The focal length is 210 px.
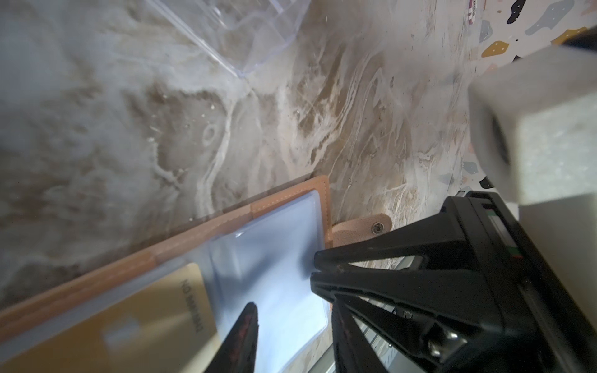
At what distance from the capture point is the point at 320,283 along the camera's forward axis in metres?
0.122

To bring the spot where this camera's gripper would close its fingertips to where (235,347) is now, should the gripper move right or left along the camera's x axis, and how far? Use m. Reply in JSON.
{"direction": "left", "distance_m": 0.019}

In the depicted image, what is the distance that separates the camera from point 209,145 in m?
0.090

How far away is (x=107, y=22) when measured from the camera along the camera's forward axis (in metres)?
0.064

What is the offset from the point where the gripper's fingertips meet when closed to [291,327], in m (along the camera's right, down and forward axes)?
(-0.001, 0.029, 0.042)

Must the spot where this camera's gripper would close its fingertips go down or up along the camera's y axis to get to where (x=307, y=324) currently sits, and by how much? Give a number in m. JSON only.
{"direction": "down", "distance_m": 0.033}

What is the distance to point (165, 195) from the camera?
8.1 centimetres

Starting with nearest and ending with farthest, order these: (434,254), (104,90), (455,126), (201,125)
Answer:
(104,90), (201,125), (434,254), (455,126)

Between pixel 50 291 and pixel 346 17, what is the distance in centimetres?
18.9

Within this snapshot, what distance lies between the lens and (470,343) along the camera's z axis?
0.281 ft

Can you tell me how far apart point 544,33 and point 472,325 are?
0.621 metres

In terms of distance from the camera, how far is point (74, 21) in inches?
2.35

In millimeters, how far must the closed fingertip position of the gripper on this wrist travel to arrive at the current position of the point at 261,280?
27

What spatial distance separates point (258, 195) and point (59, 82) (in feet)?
0.250

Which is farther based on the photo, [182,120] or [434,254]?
[434,254]

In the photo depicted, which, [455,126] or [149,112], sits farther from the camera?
[455,126]

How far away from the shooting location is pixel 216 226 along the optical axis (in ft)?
0.317

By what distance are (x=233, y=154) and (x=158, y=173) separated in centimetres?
3.1

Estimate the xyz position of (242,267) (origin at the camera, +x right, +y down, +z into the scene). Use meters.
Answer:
(-0.026, 0.033, 0.104)

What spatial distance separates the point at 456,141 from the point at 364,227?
1.255ft

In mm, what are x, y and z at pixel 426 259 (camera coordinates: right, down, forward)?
(71, 32, 112)

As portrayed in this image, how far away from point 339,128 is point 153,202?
11.9cm

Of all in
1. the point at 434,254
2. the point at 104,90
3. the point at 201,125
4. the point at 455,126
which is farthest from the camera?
the point at 455,126

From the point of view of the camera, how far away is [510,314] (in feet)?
0.255

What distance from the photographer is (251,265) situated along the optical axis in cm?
10.7

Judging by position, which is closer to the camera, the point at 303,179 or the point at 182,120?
the point at 182,120

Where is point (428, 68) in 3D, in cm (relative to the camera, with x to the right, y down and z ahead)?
(15.9, -14.2, 24.9)
